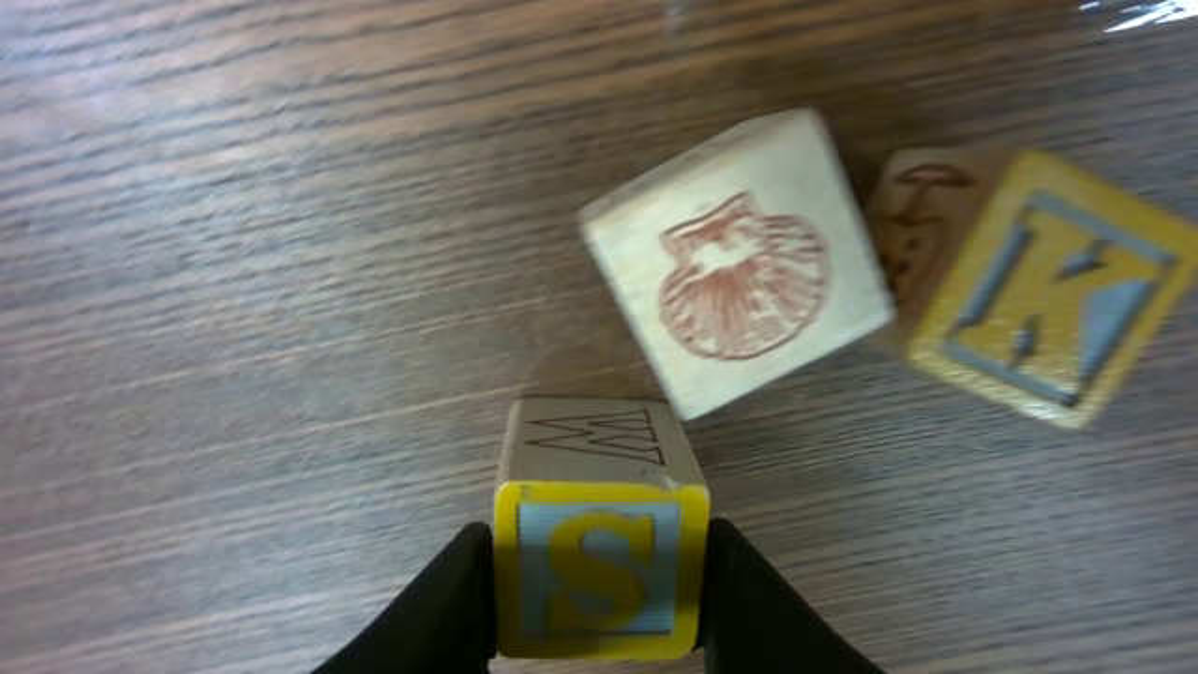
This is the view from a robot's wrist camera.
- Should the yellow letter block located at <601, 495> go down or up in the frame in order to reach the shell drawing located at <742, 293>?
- up
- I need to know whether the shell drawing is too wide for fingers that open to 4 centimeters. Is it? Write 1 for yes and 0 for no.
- 0
